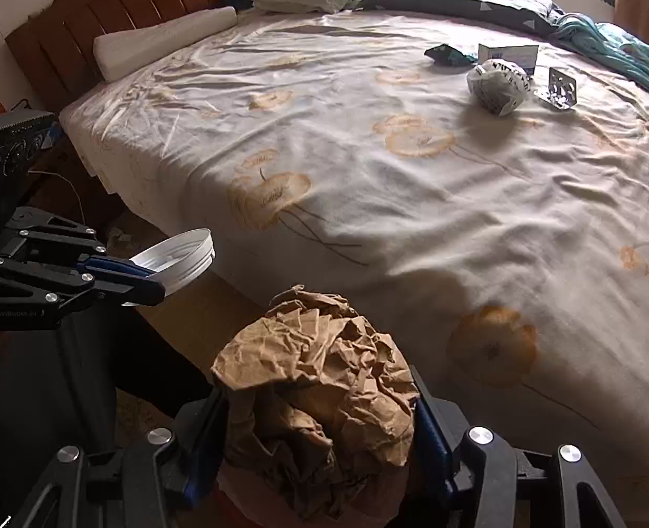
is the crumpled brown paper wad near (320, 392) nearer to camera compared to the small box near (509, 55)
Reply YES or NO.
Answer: YES
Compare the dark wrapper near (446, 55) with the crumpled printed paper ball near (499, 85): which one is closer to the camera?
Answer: crumpled printed paper ball
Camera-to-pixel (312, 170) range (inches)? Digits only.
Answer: 12.1
